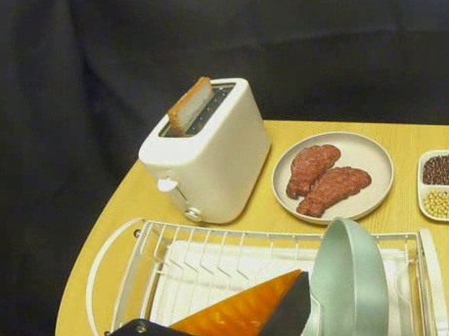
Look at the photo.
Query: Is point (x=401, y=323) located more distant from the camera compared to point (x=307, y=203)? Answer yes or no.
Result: no
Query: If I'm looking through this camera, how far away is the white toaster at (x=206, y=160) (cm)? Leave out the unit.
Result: 44.3
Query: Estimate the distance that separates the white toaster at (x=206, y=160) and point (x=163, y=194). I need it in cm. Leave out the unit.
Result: 22.8
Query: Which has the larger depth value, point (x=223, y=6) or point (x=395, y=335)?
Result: point (x=223, y=6)
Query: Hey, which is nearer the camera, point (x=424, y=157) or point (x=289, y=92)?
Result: point (x=424, y=157)
